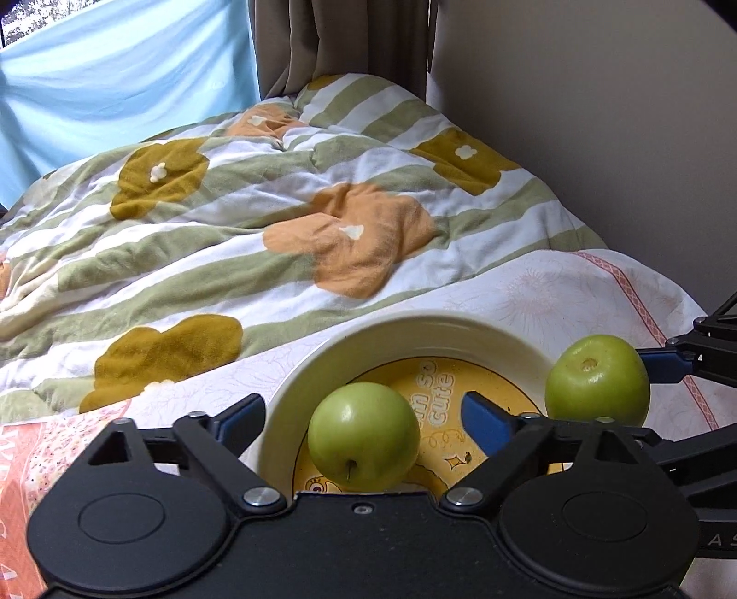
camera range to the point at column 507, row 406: 7.9 inches.
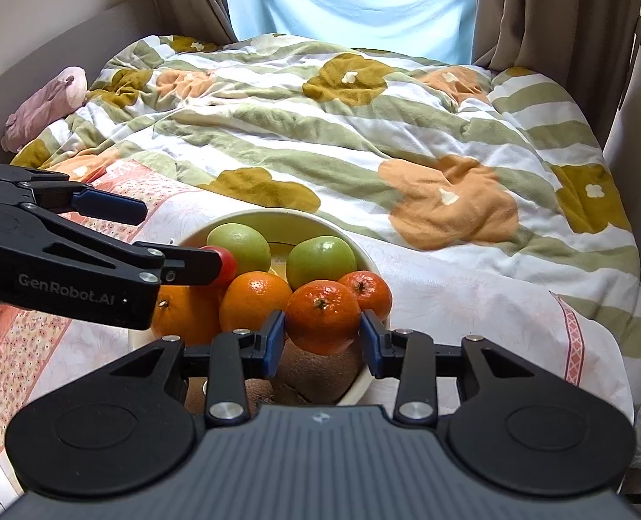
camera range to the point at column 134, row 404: 2.1 inches.
